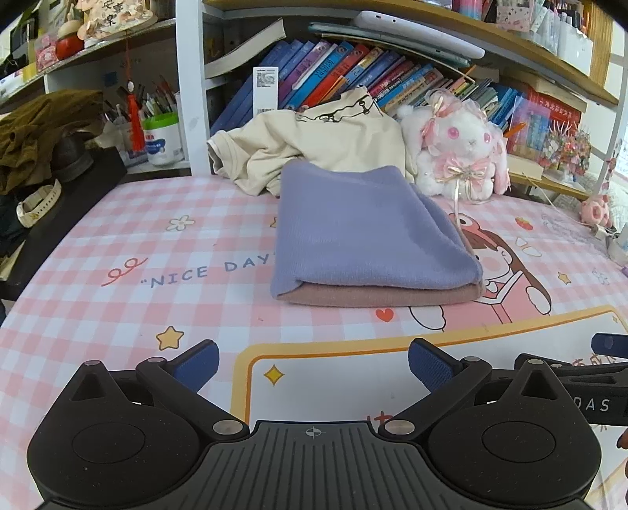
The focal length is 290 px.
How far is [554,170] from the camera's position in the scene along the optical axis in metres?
0.50

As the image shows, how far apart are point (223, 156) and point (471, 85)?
1.620 ft

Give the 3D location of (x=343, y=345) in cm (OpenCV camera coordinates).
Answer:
(2.3, 5.9, 23.0)

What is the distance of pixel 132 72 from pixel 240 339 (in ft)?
2.56

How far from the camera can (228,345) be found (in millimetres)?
225

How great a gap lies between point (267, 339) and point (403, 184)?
245mm

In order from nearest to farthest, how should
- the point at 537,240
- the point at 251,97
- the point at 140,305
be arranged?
1. the point at 140,305
2. the point at 537,240
3. the point at 251,97

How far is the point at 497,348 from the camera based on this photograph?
0.737ft

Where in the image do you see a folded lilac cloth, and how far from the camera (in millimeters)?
[360, 227], 278 millimeters

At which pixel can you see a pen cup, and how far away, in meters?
[160, 133], 0.468 meters

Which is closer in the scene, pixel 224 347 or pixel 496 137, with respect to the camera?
pixel 224 347

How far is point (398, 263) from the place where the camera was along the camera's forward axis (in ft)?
0.81

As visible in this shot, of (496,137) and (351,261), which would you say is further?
(496,137)

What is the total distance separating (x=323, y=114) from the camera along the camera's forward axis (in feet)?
1.50

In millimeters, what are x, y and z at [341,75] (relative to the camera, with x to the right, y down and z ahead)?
(48, -349, 440)

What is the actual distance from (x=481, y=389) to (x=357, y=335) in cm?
16.4

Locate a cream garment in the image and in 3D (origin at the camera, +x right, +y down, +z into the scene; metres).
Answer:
[314,144], at (-0.001, -0.191, 0.418)

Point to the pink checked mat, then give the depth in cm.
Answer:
[157,274], 28.2 cm

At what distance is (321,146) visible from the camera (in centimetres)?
42.0

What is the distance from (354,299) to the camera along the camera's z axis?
251mm

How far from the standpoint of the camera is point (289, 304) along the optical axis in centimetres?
26.0
